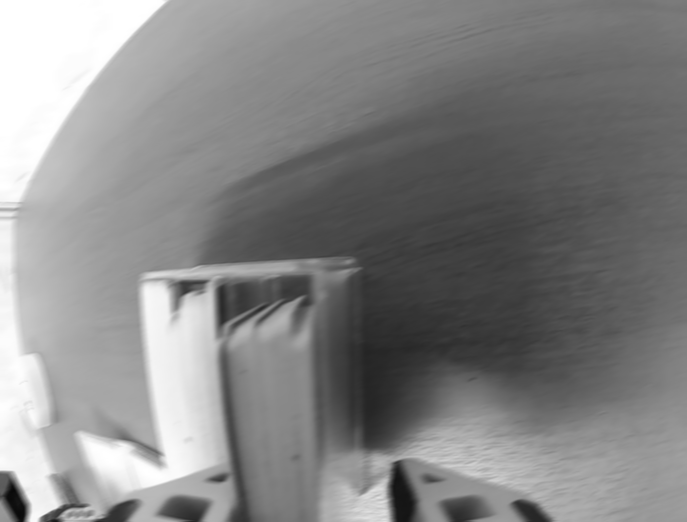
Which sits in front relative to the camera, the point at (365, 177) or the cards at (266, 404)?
cards at (266, 404)
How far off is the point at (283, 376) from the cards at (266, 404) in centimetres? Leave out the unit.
0.6
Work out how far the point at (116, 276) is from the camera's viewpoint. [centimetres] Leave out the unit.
23.1
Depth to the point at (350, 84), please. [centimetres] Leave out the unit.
13.6
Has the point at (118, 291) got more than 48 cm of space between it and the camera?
No.
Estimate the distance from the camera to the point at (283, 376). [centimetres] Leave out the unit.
6.4
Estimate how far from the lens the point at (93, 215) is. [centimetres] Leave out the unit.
25.1
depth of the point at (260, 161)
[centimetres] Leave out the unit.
16.0
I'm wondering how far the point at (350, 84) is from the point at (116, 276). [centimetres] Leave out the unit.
20.9
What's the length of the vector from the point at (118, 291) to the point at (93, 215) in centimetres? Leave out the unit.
8.3
